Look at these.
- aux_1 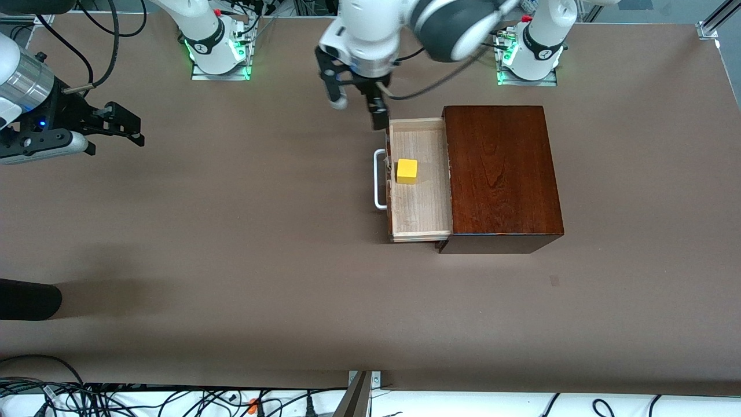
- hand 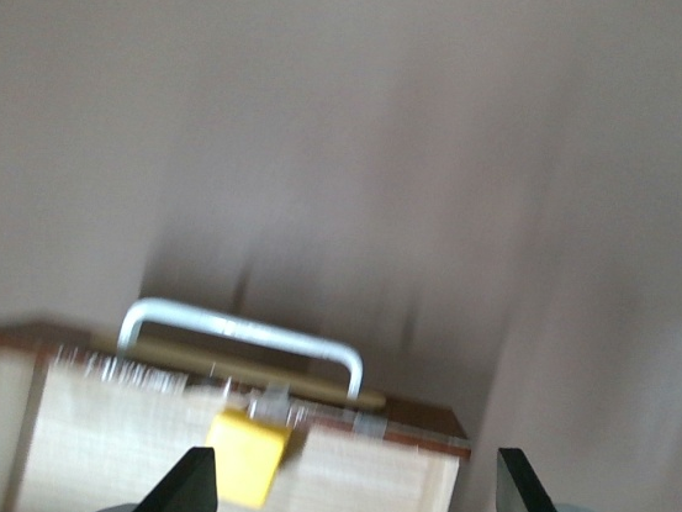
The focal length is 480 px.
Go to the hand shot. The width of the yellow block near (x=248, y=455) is 4.4 cm.
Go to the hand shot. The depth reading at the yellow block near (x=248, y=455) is 31.8 cm.
